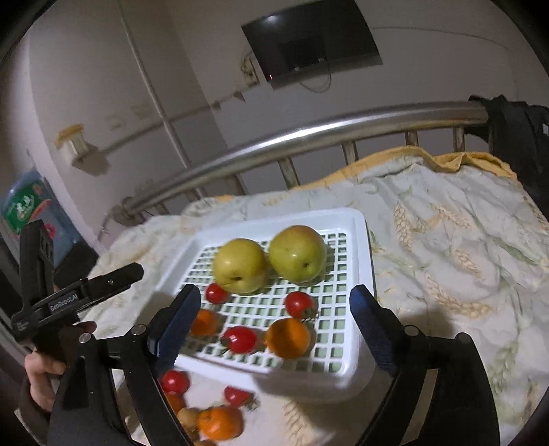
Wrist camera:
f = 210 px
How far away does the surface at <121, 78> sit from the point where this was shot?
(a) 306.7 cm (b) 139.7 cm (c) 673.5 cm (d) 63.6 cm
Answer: (d) 63.6 cm
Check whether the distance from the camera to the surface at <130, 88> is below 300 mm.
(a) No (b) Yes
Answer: (a) No
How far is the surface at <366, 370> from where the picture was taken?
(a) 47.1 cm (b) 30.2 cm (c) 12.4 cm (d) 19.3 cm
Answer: (c) 12.4 cm
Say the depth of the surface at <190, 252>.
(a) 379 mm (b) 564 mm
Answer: (a) 379 mm
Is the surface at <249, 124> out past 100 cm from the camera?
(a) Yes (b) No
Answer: (a) Yes
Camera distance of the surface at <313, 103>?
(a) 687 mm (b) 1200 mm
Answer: (b) 1200 mm
